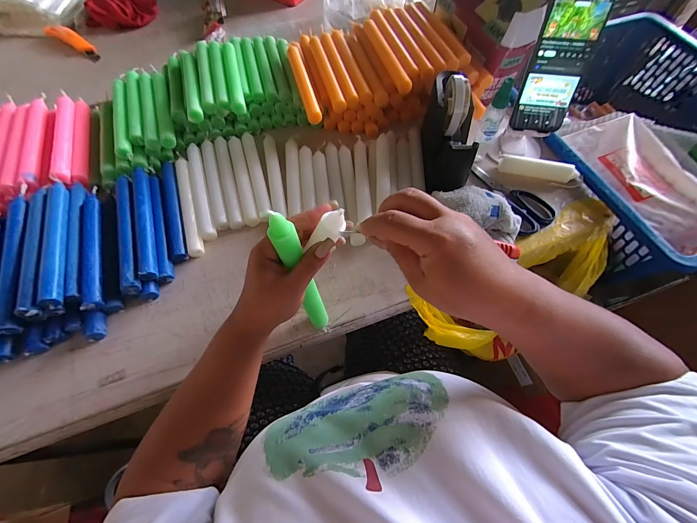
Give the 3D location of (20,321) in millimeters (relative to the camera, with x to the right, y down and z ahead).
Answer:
(-395, 73, 367)

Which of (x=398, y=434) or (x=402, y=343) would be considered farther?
(x=402, y=343)

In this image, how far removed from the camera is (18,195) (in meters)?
0.450

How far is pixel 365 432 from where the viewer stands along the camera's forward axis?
24.5 cm

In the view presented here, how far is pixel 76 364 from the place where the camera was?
384 mm

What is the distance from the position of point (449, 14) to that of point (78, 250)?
2.507 ft

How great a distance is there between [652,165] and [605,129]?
10.3 cm

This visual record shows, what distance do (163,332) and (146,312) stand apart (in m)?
0.045

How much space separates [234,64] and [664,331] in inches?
47.10

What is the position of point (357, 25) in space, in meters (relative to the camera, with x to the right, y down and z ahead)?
(0.019, -0.463, 0.599)

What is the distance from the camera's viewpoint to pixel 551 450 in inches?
7.76

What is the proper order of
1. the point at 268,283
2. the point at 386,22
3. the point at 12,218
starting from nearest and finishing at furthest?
the point at 268,283, the point at 12,218, the point at 386,22

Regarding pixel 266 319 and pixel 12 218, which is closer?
pixel 266 319

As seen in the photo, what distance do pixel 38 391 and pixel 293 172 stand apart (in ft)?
1.446

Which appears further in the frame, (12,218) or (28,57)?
(28,57)

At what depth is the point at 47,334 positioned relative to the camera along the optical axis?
0.382 m

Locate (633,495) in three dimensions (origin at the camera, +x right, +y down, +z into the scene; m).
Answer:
(0.162, 0.133, 0.173)

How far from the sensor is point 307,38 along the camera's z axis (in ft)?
1.977

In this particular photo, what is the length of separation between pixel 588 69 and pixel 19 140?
4.047 feet

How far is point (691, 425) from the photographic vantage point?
20.4 cm

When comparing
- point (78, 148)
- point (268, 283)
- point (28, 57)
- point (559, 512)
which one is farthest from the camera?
point (28, 57)

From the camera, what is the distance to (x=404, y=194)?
230 mm

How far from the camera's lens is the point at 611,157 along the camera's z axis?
0.566 metres
